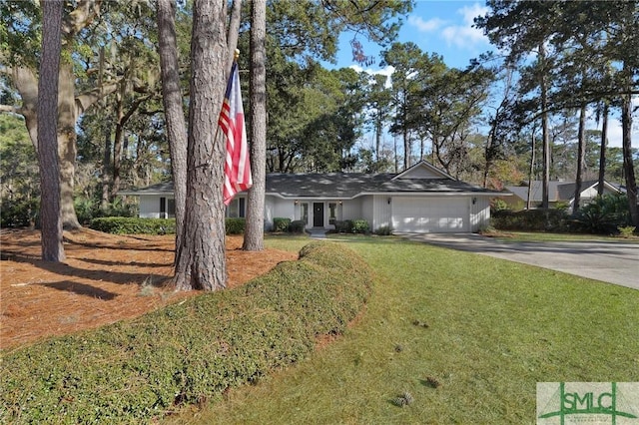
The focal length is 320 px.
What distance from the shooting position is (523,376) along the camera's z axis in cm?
322

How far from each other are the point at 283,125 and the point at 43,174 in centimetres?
1749

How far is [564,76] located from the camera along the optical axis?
14.9m

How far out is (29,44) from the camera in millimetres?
8617

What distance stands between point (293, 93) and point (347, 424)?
1536 cm

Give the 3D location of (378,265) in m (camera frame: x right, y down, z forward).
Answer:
(1.42, 1.28, 7.75)

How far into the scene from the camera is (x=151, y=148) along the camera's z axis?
29.6 meters

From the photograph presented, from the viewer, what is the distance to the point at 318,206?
20.4 m

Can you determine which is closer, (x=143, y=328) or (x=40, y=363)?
(x=40, y=363)

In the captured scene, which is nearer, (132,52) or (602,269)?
(602,269)

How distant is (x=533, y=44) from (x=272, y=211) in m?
15.4

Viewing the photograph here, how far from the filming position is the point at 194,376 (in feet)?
8.48

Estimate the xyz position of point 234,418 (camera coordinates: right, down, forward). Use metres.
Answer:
(-0.67, 1.62, 2.54)

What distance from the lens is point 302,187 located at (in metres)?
20.8

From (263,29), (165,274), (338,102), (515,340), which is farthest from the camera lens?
(338,102)

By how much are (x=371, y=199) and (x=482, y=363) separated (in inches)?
605

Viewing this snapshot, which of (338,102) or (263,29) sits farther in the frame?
(338,102)

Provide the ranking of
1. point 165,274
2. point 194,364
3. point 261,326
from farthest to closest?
point 165,274 > point 261,326 > point 194,364

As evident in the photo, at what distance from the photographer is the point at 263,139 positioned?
772cm

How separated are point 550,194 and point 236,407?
146 feet

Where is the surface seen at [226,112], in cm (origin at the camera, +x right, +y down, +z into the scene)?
(-116, -125, 402)

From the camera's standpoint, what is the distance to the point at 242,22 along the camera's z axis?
49.0 feet

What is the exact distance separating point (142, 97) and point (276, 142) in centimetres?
972
